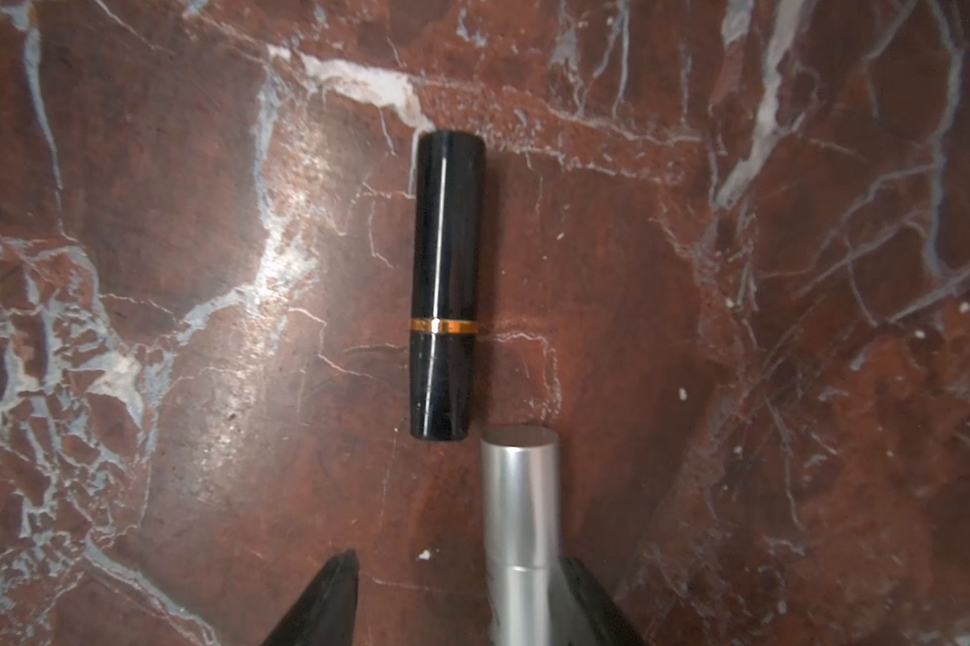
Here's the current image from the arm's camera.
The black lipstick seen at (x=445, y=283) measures 18 millimeters across.
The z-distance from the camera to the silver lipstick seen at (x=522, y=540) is 109 millimeters.
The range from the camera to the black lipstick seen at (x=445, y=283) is 106 millimeters.
